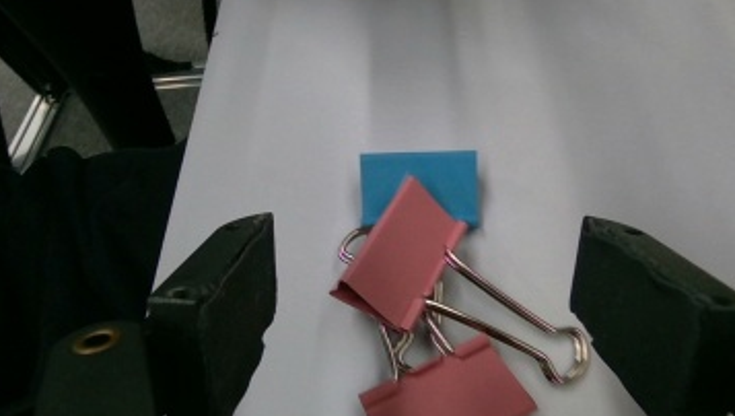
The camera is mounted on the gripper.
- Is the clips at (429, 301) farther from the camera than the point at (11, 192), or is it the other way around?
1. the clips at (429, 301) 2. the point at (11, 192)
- 2
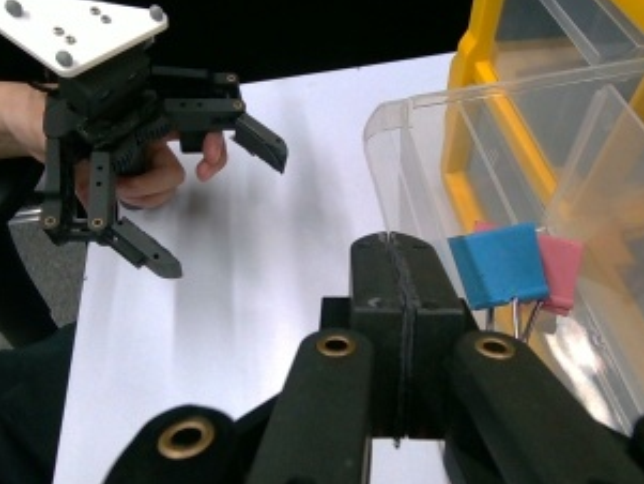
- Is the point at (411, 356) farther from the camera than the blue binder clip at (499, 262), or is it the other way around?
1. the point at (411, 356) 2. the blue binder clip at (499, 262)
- 2
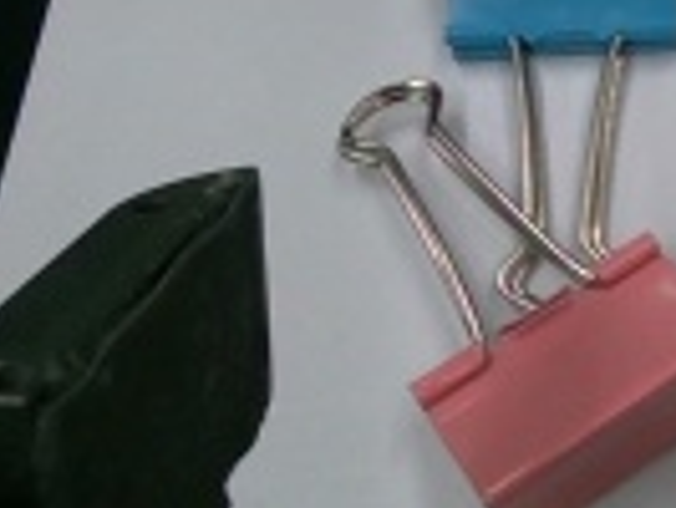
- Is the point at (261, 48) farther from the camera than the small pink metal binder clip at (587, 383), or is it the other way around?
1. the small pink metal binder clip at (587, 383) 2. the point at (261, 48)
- 2
